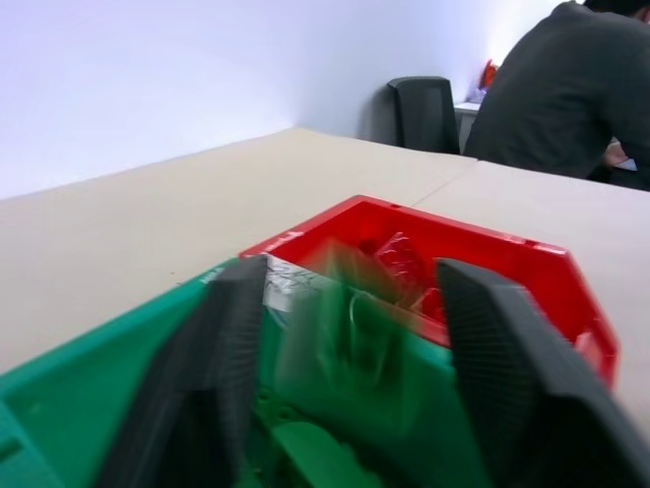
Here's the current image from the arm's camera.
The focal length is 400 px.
### distance camera the point at (381, 119)
Use mm.
1027

### distance camera the point at (393, 100)
Use mm.
1017

### distance camera the point at (423, 268)
Use mm.
275

### distance camera the point at (146, 322)
Use mm.
167

### distance camera the point at (594, 355)
Use mm.
197

### distance camera the point at (260, 295)
Use mm.
90

### what is distance of the point at (544, 146) to the camera
Use mm.
872

